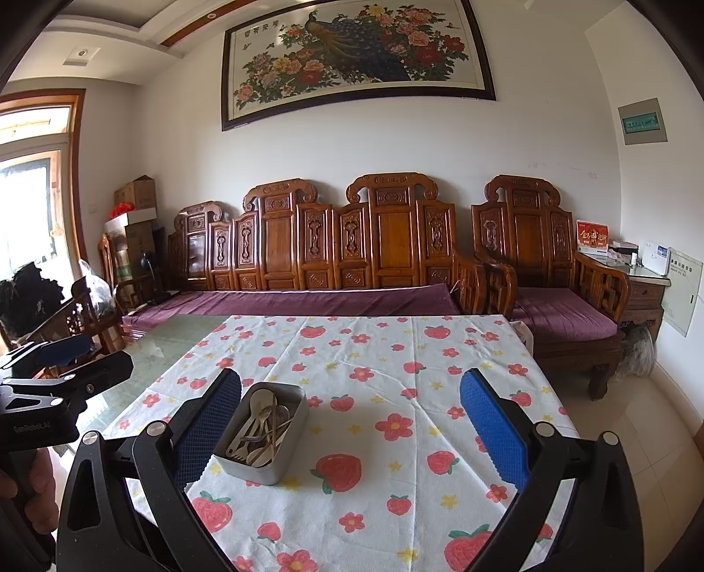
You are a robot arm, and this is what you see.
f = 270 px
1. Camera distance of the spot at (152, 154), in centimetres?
165.9 cm.
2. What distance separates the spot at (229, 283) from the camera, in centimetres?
Approximately 173.0 cm.
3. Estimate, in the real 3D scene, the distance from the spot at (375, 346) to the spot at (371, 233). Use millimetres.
~912 mm
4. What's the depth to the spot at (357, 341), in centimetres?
Close to 77.0 cm.
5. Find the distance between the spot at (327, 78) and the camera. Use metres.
Its depth is about 1.272 m.
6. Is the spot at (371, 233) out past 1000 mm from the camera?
Yep
